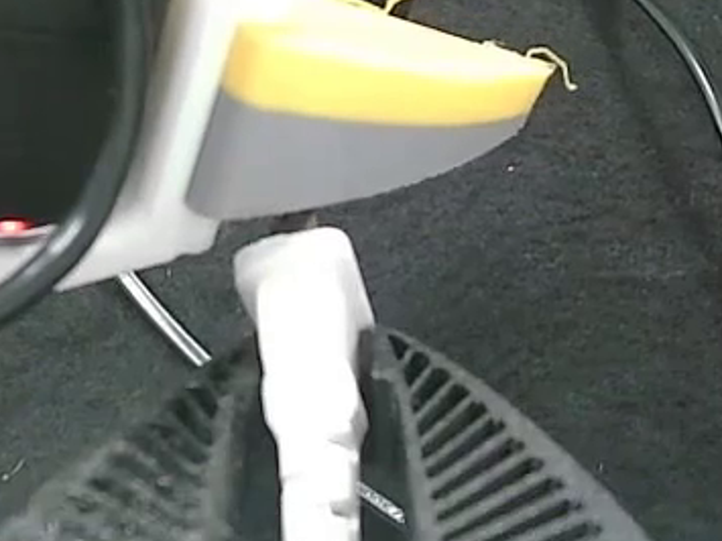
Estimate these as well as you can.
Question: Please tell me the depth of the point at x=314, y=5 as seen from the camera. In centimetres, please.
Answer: 11.6cm

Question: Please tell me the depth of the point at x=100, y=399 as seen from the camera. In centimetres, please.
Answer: 21.6cm

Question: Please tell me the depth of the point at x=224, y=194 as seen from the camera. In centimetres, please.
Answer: 11.5cm

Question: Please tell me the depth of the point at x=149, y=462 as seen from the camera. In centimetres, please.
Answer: 9.9cm

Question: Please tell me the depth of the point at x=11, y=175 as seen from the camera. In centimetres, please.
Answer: 10.6cm

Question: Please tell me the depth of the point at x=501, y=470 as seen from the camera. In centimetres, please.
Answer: 9.8cm

